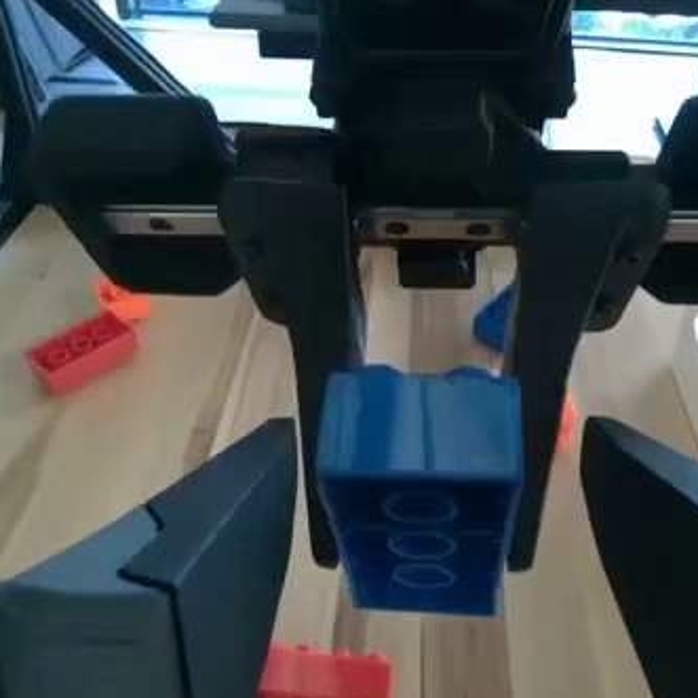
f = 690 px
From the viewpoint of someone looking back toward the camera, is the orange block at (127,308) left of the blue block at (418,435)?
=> no
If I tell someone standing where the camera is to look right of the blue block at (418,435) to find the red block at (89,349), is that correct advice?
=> no
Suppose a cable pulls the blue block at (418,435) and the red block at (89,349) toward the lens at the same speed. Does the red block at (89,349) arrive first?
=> no
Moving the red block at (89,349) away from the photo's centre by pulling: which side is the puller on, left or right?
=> left
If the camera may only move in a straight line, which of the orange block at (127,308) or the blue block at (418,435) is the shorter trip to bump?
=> the blue block
